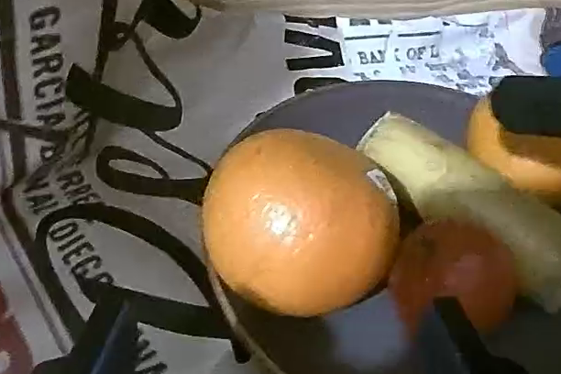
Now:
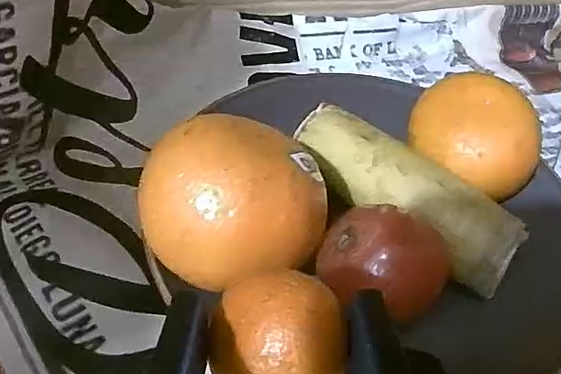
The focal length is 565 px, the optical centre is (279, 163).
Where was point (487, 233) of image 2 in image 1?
[555, 244]
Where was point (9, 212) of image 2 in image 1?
[54, 229]
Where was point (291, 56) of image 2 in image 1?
[336, 60]
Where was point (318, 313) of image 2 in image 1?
moved
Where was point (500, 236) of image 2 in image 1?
out of view
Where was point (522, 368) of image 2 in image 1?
out of view
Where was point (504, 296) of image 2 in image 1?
out of view
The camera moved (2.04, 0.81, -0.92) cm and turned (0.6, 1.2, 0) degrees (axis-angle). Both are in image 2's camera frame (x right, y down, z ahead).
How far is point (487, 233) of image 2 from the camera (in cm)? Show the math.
In image 1: (555, 244)
Lens distortion: too large to triangulate
Estimated depth ≈ 20.1 cm
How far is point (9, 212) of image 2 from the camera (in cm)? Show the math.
In image 1: (54, 229)
Lens distortion: too large to triangulate
Estimated depth ≈ 22.4 cm
